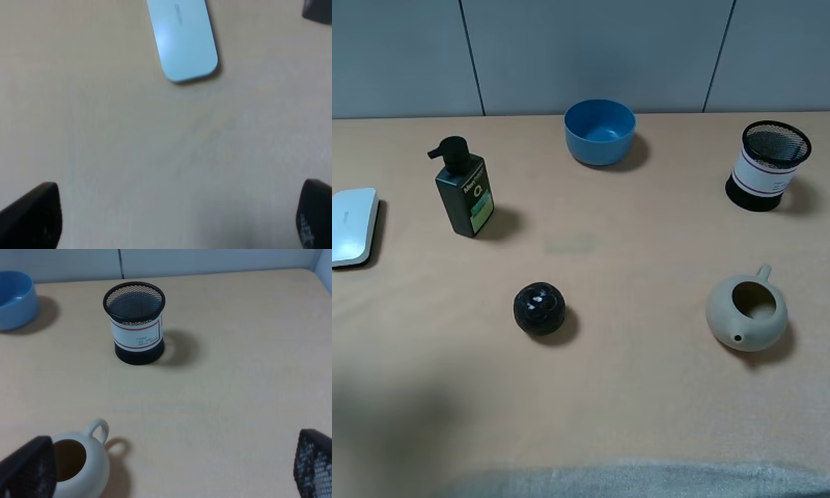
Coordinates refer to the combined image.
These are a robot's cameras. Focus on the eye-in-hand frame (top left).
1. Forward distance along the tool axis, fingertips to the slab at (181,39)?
Roughly 22.0 cm ahead of the tips.
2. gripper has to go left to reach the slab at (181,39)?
No.
